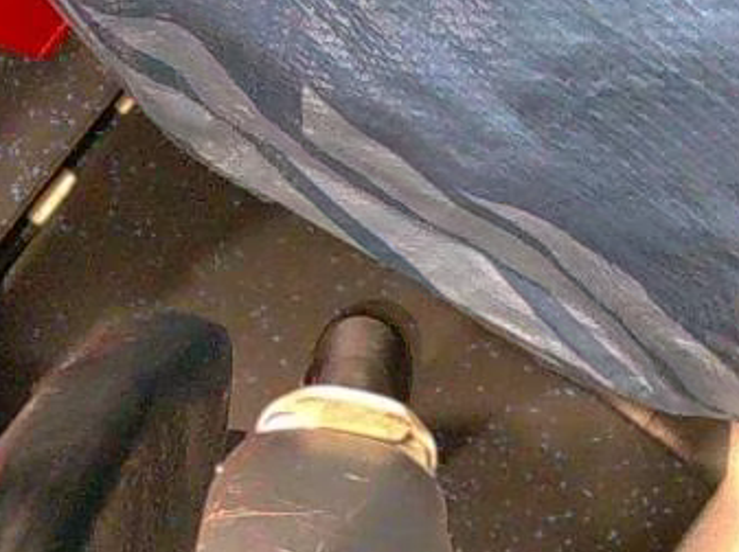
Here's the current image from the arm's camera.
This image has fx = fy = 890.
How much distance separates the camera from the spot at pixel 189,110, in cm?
It's about 30.1 centimeters away.
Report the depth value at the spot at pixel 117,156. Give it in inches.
The spot at pixel 117,156 sits about 23.7 inches away.
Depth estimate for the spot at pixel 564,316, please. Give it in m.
Estimated at 0.311 meters.
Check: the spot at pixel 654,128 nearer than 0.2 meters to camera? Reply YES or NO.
YES.
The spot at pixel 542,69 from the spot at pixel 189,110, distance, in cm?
The distance is about 18.2 centimeters.
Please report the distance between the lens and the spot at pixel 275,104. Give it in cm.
I'd estimate 23.8 centimeters.
